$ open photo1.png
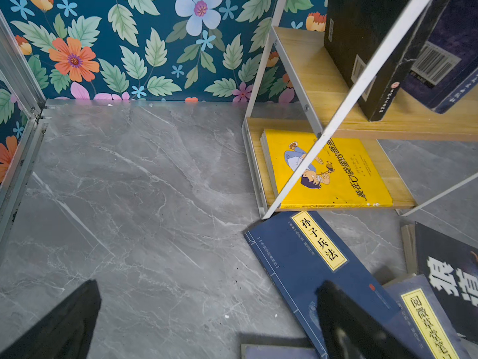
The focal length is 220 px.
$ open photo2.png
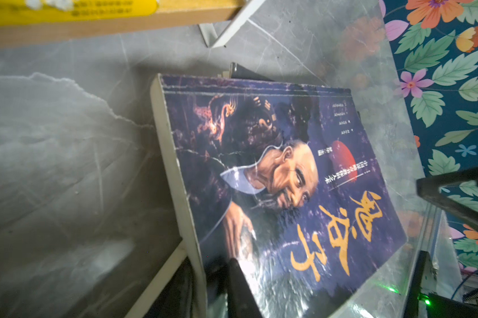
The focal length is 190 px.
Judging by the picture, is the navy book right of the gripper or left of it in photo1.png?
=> Right
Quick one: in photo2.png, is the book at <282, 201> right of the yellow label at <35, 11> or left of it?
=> Right
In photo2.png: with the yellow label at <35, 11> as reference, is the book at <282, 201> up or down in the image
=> Down
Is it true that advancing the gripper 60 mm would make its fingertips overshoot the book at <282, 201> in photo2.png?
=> Yes
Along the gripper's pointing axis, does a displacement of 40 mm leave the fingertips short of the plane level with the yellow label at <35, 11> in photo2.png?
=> No
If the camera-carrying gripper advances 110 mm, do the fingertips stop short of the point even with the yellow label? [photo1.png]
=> Yes
